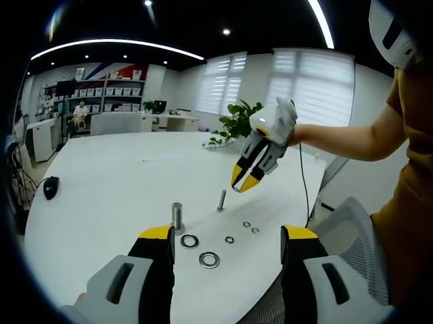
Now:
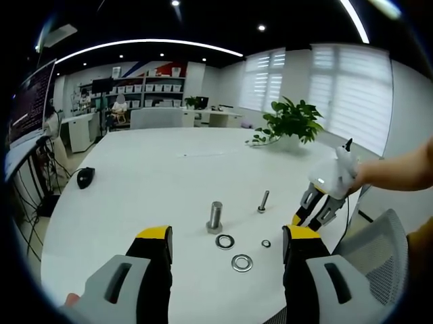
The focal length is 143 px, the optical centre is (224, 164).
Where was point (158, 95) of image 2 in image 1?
[118, 99]
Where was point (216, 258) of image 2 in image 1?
[183, 258]
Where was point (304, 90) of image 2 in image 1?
[262, 92]
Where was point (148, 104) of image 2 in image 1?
[107, 108]
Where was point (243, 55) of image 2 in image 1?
[204, 58]
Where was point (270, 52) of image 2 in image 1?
[231, 56]
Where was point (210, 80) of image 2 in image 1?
[169, 84]
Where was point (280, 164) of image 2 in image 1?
hidden
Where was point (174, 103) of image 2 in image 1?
[133, 107]
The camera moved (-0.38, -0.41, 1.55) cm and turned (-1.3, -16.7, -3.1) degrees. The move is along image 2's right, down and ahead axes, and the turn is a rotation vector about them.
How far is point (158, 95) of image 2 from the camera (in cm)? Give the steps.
Match in image 1: (118, 99)
Lens distortion: too large to triangulate
Depth ≈ 443.0 cm
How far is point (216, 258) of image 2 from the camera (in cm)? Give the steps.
Match in image 1: (183, 258)
Lens distortion: too large to triangulate
Depth ≈ 20.4 cm
